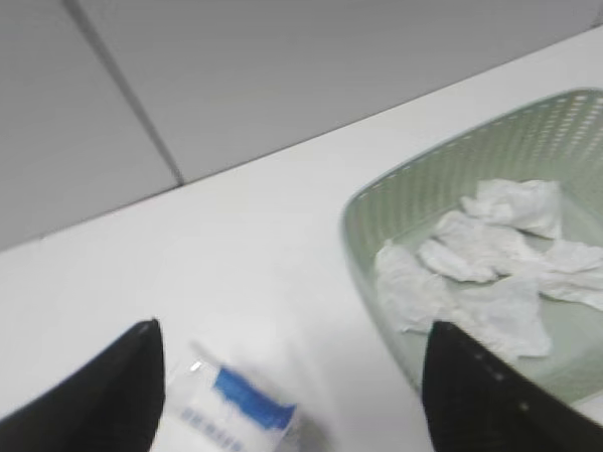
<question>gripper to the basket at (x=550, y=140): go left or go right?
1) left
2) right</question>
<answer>2</answer>
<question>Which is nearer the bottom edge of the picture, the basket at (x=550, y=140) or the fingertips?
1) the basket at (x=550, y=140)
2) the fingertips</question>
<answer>2</answer>
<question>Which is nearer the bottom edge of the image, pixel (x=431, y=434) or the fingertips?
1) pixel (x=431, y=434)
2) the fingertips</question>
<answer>1</answer>
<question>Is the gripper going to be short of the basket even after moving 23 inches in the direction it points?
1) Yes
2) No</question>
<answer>2</answer>
